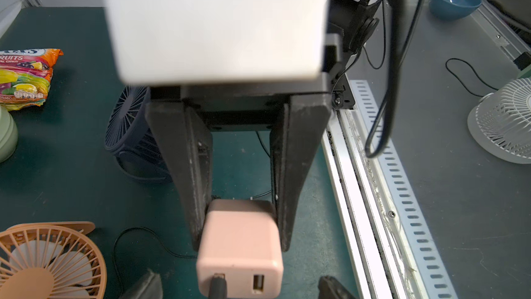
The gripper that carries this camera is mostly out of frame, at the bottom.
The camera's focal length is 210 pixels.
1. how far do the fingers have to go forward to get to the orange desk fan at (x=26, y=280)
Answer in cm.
6.9
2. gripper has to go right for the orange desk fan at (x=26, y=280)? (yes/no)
no
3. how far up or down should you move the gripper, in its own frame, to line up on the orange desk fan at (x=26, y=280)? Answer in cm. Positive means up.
-8.9
